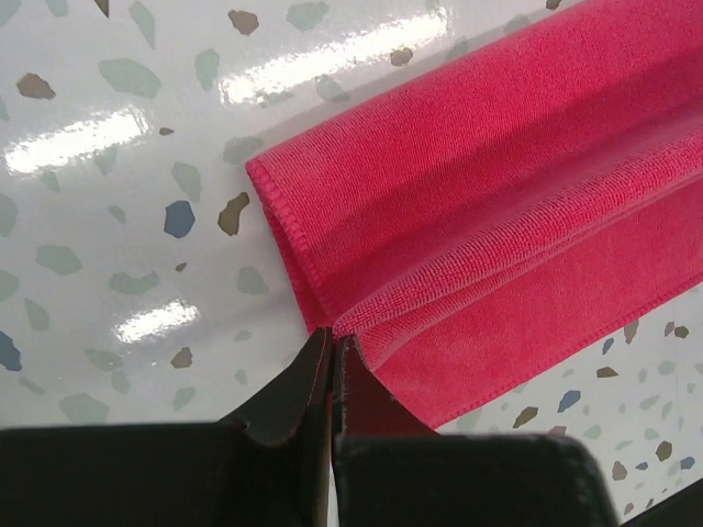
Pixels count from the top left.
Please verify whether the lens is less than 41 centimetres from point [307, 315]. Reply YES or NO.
YES
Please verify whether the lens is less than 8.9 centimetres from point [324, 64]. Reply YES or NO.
NO
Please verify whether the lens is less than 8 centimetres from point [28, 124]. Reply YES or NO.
NO
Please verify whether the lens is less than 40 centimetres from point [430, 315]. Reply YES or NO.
YES
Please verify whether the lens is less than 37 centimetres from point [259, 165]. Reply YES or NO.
YES
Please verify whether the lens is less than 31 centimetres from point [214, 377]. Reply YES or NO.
YES
